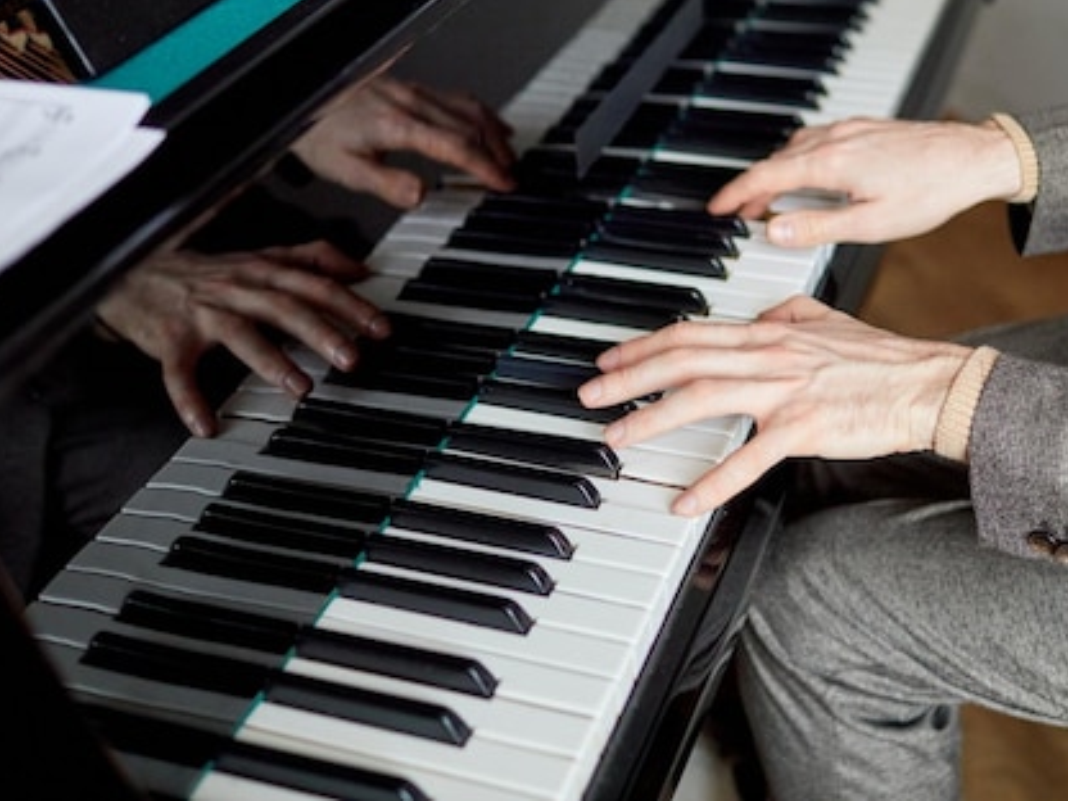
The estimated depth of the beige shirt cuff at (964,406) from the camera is 937 mm.
